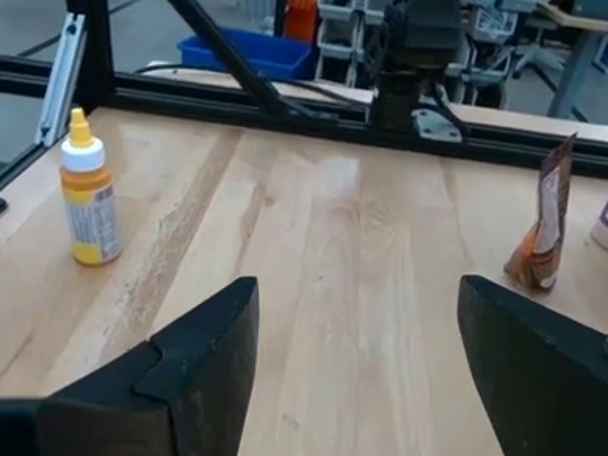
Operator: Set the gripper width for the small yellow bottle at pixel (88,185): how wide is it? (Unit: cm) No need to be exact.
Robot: The small yellow bottle at pixel (88,185) has a width of 3cm.
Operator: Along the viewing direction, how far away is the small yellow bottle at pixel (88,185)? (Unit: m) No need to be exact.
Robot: Measured from the camera, the small yellow bottle at pixel (88,185) is 0.35m away.
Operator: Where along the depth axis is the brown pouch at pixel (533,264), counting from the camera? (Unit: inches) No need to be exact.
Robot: Measured from the camera, the brown pouch at pixel (533,264) is 16in away.
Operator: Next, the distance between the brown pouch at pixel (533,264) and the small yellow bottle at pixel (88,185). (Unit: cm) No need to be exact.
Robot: As the crow flies, the brown pouch at pixel (533,264) to the small yellow bottle at pixel (88,185) is 34cm.
